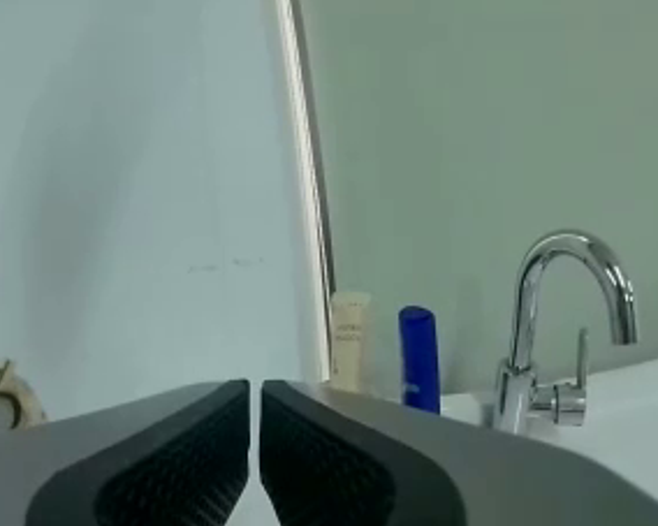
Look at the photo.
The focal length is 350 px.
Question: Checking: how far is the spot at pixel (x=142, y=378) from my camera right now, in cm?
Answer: 49.3

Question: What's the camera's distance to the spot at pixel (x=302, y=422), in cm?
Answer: 8.6

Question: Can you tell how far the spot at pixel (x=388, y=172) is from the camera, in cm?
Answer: 53.3

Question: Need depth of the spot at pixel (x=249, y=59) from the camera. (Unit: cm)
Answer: 38.7

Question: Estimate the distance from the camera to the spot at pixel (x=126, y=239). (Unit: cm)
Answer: 45.5

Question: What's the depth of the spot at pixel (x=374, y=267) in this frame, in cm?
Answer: 56.2

